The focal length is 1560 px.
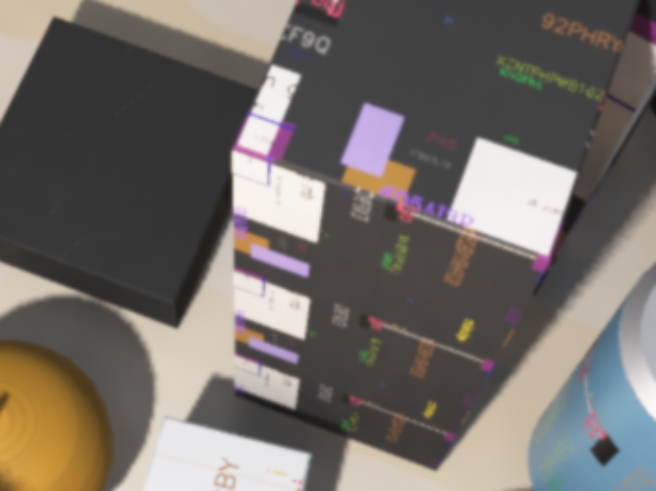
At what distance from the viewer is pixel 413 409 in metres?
0.438

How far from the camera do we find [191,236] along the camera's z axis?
1.595 feet

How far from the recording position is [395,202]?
0.315 meters

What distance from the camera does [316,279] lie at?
37.0 cm

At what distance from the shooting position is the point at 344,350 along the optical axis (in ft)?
1.350

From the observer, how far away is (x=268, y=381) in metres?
0.466
